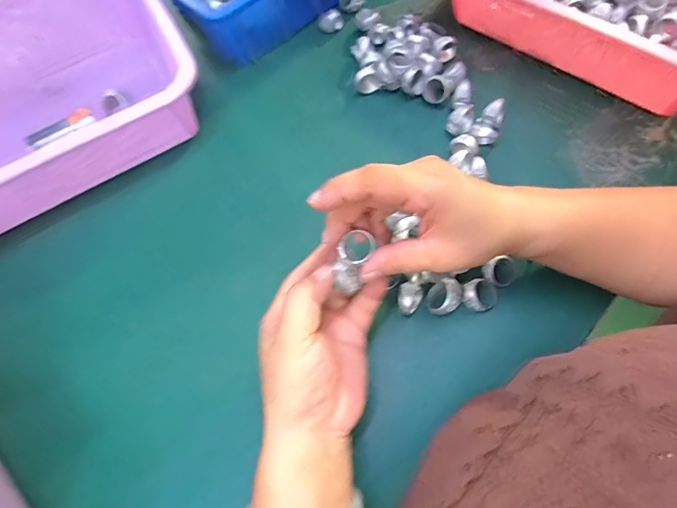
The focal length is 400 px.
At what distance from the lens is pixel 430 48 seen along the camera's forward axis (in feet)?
1.308

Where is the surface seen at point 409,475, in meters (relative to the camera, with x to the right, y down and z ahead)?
(0.053, 0.161, 0.287)

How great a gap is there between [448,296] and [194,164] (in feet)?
0.894

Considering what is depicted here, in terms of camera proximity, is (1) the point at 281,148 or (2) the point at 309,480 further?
(1) the point at 281,148

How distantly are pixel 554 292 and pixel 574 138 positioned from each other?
6.30 inches

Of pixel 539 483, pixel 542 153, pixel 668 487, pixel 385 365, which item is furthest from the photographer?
pixel 542 153

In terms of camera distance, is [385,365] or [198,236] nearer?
[385,365]

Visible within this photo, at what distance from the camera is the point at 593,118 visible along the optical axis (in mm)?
365

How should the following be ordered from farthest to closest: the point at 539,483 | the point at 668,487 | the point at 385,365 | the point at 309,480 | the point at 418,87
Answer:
the point at 418,87, the point at 385,365, the point at 309,480, the point at 539,483, the point at 668,487

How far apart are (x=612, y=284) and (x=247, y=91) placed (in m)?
0.390

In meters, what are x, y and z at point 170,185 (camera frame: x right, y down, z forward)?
(-0.158, -0.065, 0.399)

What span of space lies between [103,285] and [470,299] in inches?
12.56

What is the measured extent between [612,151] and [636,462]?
0.295m

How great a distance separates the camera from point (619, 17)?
0.363m

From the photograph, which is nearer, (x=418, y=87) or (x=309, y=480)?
(x=309, y=480)

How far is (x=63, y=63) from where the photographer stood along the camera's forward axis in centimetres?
47.3

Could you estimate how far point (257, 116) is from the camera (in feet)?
1.360

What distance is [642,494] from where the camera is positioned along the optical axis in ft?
0.498

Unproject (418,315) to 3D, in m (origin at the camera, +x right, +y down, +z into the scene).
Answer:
(0.067, 0.051, 0.326)

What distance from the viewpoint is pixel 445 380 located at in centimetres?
31.1

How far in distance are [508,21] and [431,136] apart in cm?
14.1

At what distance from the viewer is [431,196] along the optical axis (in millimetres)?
216

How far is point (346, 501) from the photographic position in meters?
0.229
